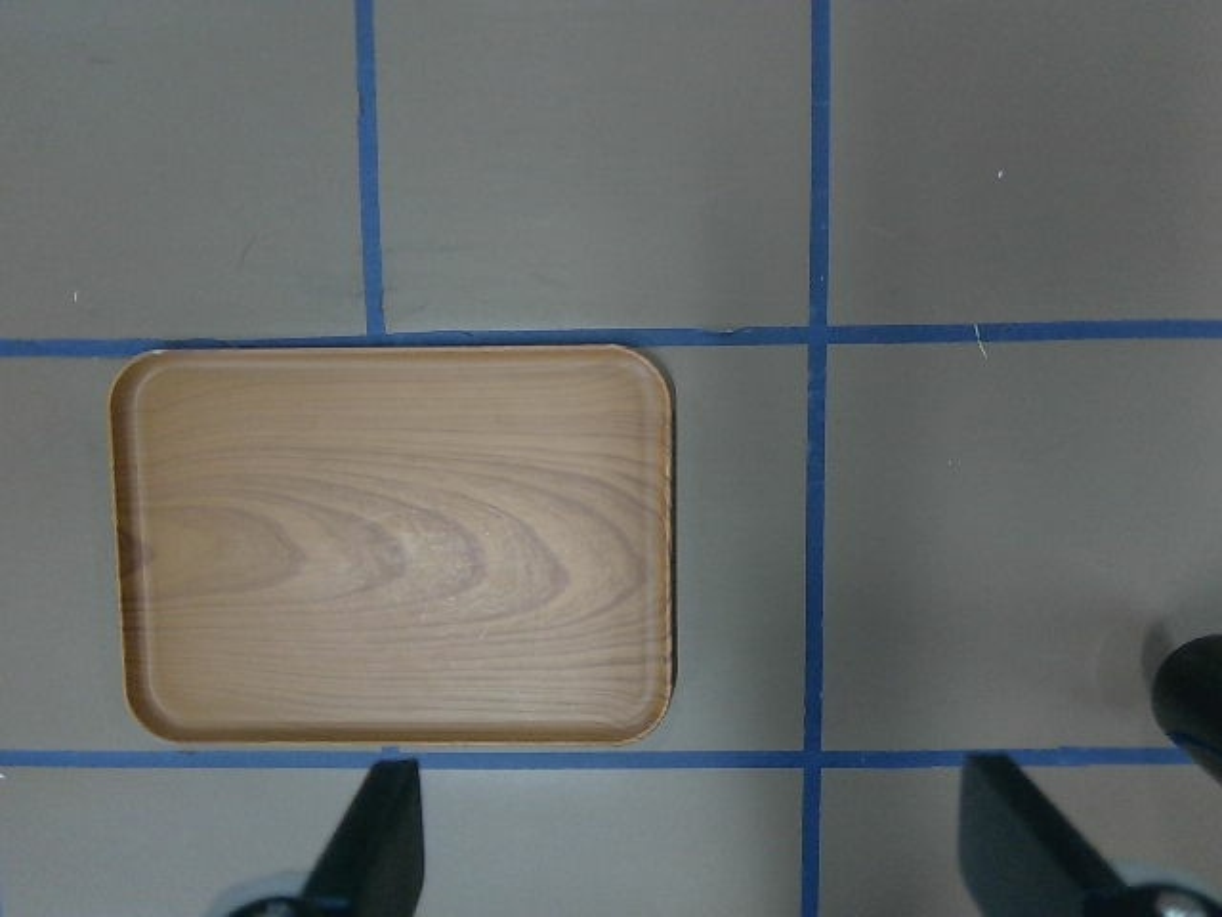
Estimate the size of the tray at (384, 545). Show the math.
Real span ≈ 31.5 cm
Edge pixels: (119, 544), (671, 544)
Apparent span = 671 - 119 = 552 px
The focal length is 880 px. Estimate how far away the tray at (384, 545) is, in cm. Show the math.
Distance from the camera = focal length · real span / apparent span = 880 · 31.5 / 552 = 50.2 cm
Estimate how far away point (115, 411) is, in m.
0.497
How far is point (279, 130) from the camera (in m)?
0.482
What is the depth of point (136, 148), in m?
0.485
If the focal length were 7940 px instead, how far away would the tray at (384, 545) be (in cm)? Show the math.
Distance from the camera = focal length · real span / apparent span = 7940 · 31.5 / 552 = 453.1 cm
